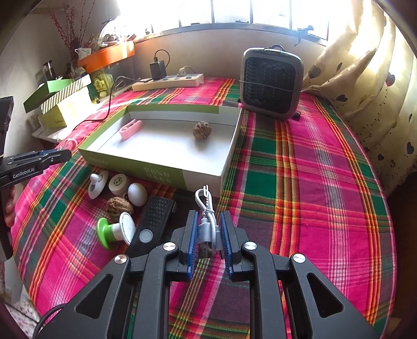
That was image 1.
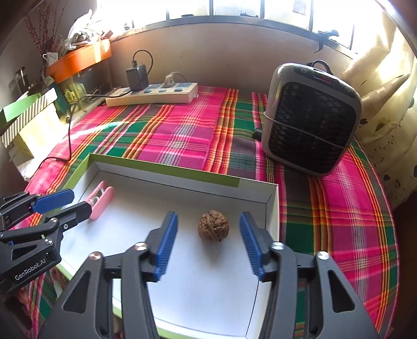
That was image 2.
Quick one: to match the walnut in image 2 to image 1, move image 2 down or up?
up
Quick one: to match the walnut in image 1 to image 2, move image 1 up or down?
down
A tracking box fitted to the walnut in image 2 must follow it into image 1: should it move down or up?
up
